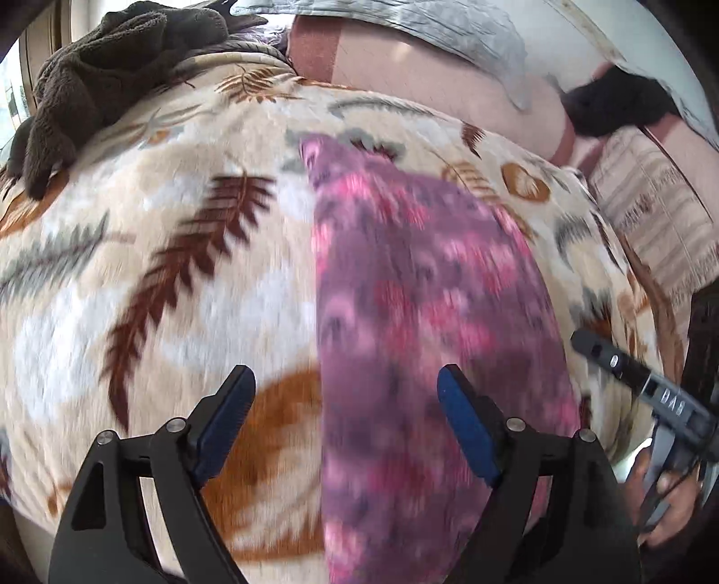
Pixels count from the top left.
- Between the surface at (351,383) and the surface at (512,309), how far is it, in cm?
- roughly 12.1 cm
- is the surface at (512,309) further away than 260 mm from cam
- No
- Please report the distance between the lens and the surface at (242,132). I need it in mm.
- Looks like 247 mm.
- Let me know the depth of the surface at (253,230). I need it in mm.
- Roughly 185 mm.
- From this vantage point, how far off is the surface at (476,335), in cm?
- It's about 14.5 cm away.
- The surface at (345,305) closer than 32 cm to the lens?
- Yes
